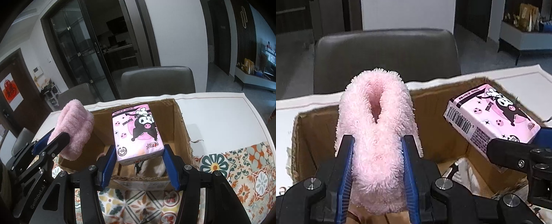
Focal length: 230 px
Query: Seen from the camera, which is farther off, the tissue pack at (490, 125) or the surface at (390, 105)? Reply in plain English.
Result: Looks like the tissue pack at (490, 125).
Query: the depth at the fluffy pink towel roll at (377, 129), in meters? Reply in plain English.
Result: It's about 0.119 m away.
Query: Depth difference? the surface at (288, 62) vs. the surface at (439, 210). Give it in meters. Reply in plain English.
Result: by 1.993 m
Query: How far apart, point to point, are the tissue pack at (490, 125) and the fluffy pink towel roll at (377, 129), in meters? Reply in plain English.
Result: My estimate is 0.087 m.
Query: What's the depth to the surface at (430, 64), in meters? Reply in plain English.
Result: 0.556 m or so.
Query: Compared with the surface at (513, 38), is the surface at (320, 118) closer to the camera?
Result: yes
Query: Depth of the surface at (390, 138) from the viewer, in meters? Reply in plain English.
Result: Somewhere near 0.114 m.
Query: Give an estimate of the distance between the surface at (430, 64) and the surface at (513, 38). Give it in meters. Reply in plain English.
Result: They're about 2.056 m apart.
